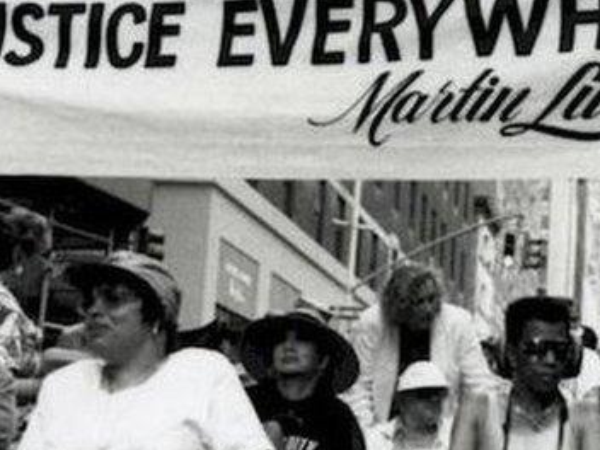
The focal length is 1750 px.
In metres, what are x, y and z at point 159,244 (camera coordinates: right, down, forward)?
(-0.97, 0.14, 12.12)

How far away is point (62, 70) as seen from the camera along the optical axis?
6.44 meters

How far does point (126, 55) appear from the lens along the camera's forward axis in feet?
21.0

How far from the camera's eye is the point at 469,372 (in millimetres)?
8663

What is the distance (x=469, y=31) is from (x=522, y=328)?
3.61ft

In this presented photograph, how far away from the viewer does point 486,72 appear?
5.97m

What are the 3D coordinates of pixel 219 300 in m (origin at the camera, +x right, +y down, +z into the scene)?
(-1.40, 1.32, 30.41)

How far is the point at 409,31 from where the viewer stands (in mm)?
6111

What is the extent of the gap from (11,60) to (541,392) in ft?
7.49

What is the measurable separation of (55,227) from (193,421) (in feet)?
62.7

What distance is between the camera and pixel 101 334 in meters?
5.27

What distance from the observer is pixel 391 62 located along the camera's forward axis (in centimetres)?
609

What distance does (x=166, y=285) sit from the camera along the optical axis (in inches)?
209

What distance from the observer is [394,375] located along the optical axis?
8.81 m

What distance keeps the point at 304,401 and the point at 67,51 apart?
5.81ft

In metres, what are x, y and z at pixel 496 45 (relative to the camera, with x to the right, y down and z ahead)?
(0.67, -0.62, 5.99)
